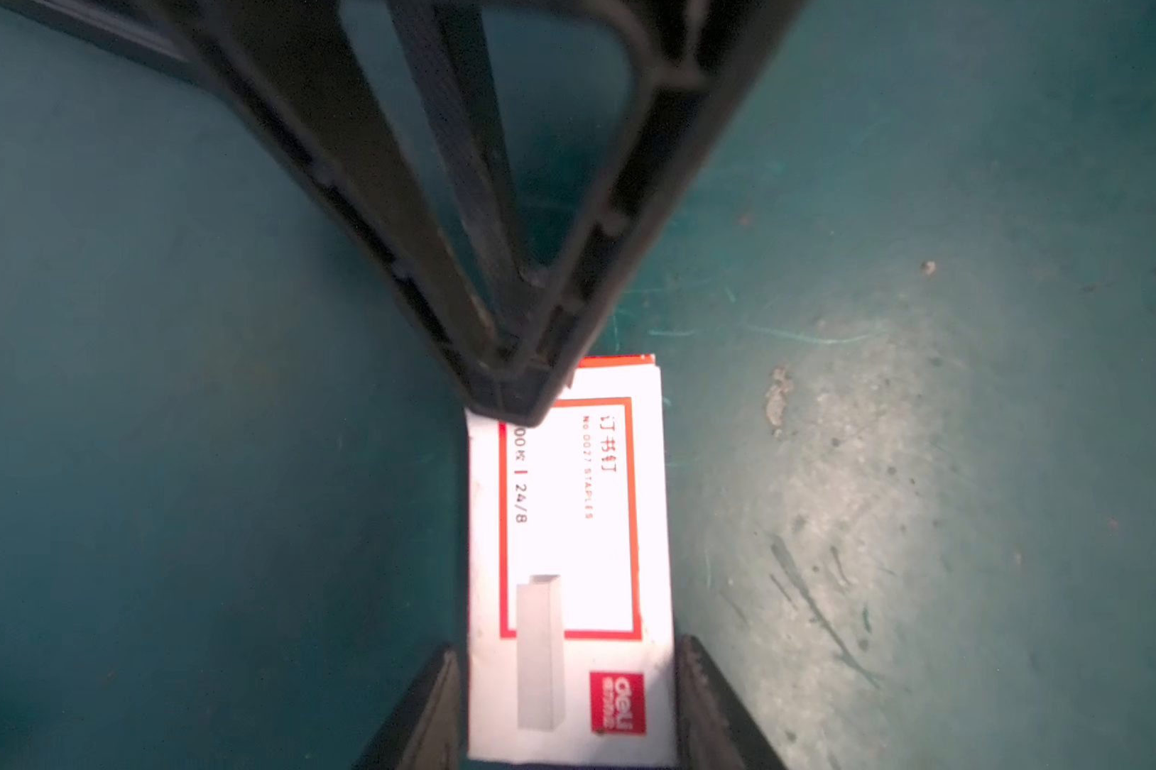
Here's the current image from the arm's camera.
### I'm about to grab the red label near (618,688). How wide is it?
Approximately 1 centimetre

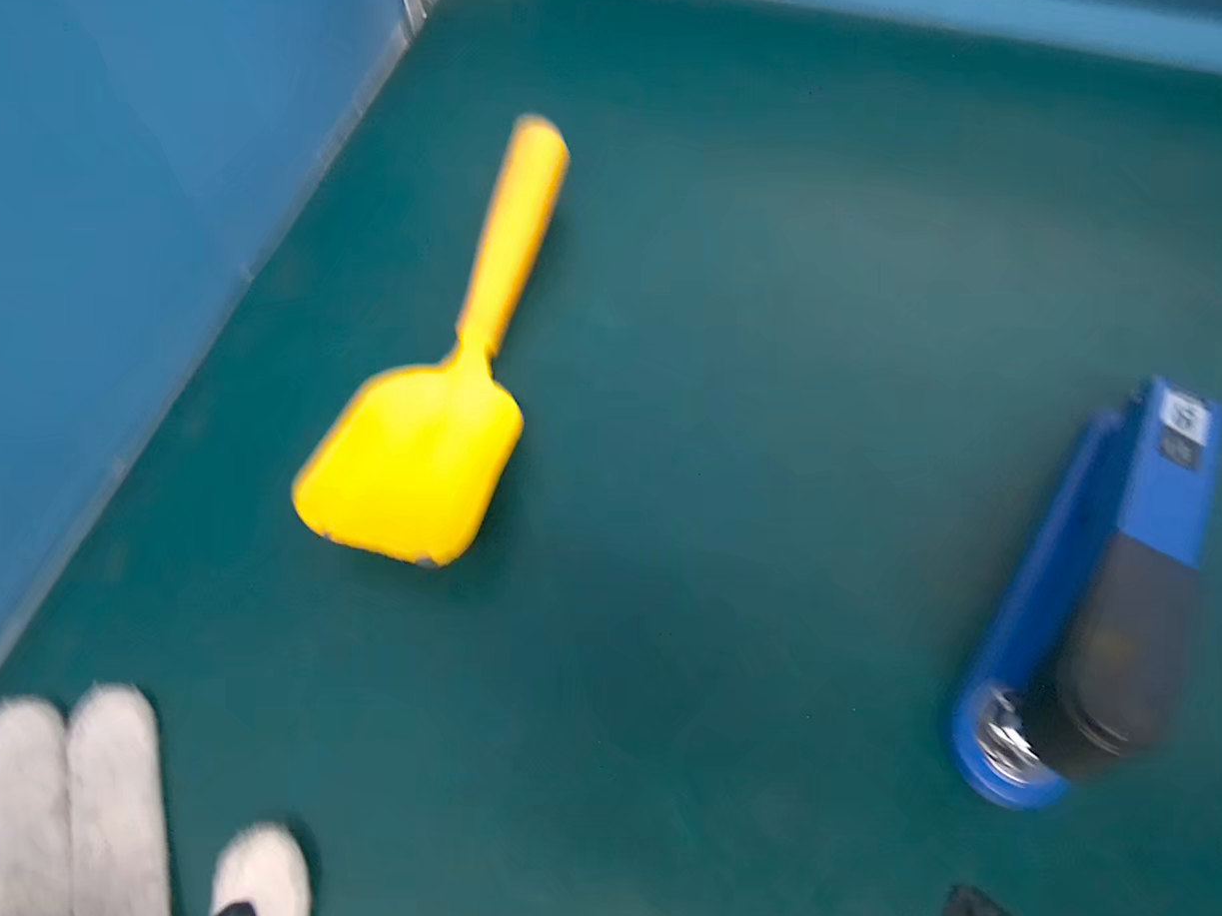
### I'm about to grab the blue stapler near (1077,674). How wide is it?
Approximately 6 centimetres

